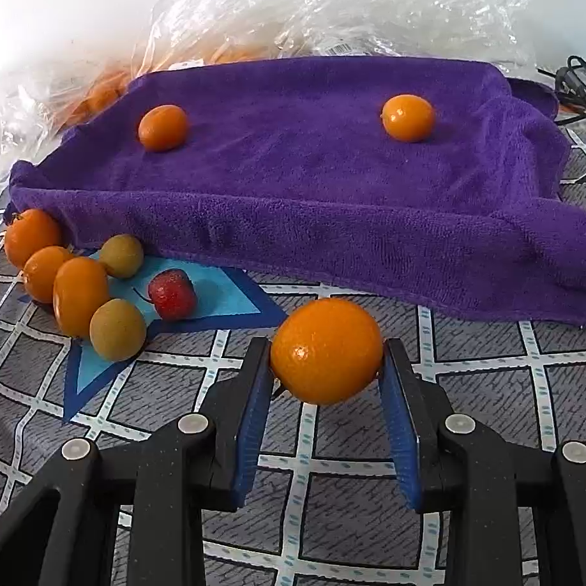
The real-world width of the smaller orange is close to 1.2 in.
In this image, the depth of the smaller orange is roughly 4.0 in.
